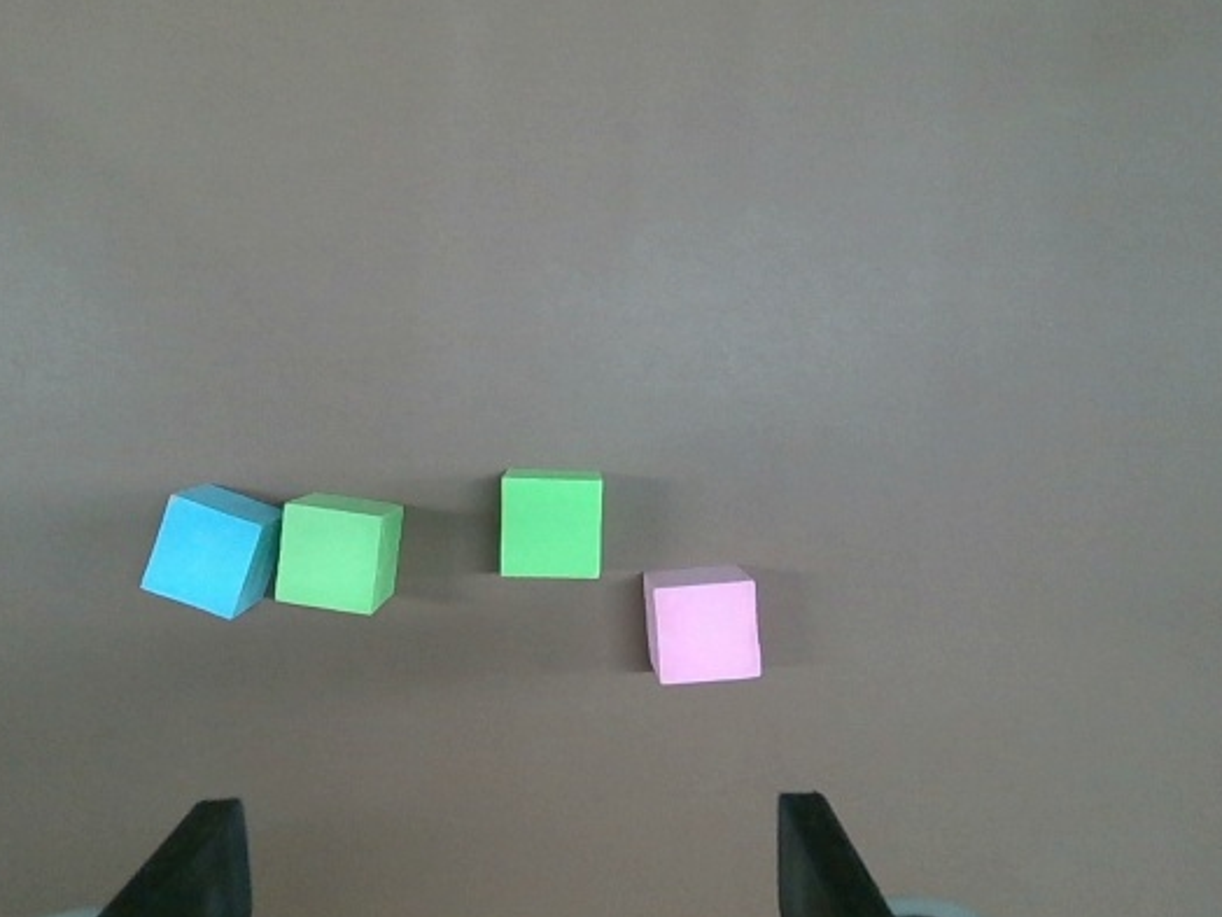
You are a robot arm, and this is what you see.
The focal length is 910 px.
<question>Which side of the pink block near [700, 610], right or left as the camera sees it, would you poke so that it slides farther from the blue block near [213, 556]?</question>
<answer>left</answer>
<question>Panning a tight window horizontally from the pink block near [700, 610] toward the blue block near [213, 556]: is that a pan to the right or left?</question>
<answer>left</answer>
